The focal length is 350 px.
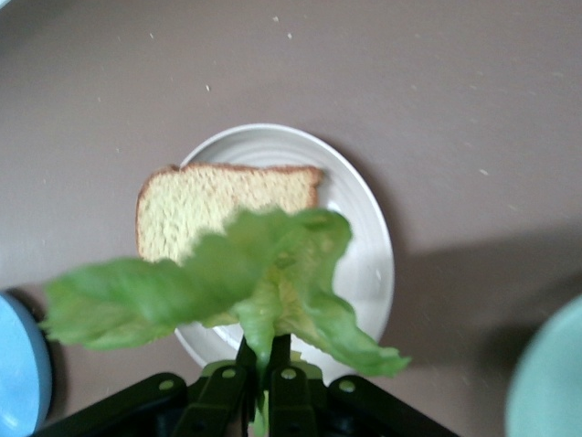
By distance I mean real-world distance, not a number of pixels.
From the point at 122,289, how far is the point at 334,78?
20.1 centimetres

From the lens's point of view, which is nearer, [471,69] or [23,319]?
[471,69]

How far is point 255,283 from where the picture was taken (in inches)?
5.42

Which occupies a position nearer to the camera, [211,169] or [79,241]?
[211,169]

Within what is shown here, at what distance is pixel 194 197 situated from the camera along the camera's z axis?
0.258 m

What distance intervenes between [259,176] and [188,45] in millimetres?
155

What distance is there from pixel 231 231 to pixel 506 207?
0.168 meters

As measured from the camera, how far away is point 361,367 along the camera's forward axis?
13.4 centimetres

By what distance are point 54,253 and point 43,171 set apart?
9.6 cm

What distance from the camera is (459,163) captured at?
0.219 metres

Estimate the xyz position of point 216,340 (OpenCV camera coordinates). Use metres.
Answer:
(-0.062, 0.101, 0.291)

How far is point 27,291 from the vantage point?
1.415 ft

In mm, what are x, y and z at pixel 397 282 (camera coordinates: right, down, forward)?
(72, 44, 238)

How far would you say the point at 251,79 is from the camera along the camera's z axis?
0.915ft

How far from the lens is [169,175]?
26.1 centimetres

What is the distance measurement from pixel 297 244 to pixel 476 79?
6.43 inches

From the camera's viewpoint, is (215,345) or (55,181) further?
(55,181)

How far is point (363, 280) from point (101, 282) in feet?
0.549

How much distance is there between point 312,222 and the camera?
5.37 inches

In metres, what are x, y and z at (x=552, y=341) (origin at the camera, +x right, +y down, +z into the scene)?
(0.137, 0.064, 0.182)

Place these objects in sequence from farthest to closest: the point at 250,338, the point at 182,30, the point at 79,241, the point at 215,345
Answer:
1. the point at 79,241
2. the point at 182,30
3. the point at 215,345
4. the point at 250,338

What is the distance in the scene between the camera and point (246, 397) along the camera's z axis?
11.9cm

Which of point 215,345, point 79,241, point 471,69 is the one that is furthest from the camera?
point 79,241
